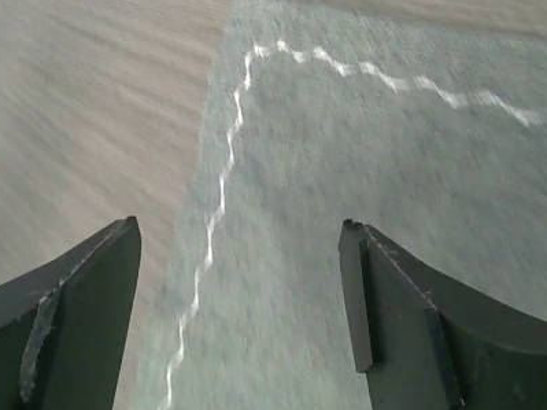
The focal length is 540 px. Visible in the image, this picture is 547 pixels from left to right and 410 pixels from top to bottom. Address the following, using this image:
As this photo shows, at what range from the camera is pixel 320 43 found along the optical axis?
213 millimetres

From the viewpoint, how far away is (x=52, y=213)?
0.318m

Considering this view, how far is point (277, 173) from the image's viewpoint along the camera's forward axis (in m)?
0.222

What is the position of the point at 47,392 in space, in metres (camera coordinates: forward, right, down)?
(0.085, -0.036, 0.030)

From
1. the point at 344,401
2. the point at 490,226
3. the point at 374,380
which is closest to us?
the point at 374,380

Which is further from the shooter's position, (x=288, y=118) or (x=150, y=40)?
(x=150, y=40)

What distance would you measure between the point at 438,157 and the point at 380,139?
2.2 centimetres

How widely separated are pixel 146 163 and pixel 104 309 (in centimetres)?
16.3

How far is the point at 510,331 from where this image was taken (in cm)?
7.7

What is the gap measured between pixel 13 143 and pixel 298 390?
256 mm

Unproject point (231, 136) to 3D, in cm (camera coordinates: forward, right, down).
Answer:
(23.8, -1.9, -3.1)

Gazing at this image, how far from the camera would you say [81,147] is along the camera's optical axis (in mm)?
304

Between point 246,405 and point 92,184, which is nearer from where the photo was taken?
point 246,405

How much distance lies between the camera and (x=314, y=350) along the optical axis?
0.209 metres

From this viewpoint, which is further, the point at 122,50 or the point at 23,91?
the point at 23,91

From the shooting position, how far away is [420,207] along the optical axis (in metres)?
0.187

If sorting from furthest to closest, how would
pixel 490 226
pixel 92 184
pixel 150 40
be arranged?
pixel 92 184
pixel 150 40
pixel 490 226

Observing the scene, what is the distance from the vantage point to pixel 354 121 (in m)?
0.203

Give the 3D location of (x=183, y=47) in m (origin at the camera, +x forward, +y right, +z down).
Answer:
(0.259, -0.045, -0.078)

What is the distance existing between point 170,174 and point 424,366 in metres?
0.191

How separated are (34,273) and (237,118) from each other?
0.484 feet

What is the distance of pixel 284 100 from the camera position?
222 mm

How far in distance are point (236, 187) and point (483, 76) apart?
0.109 metres
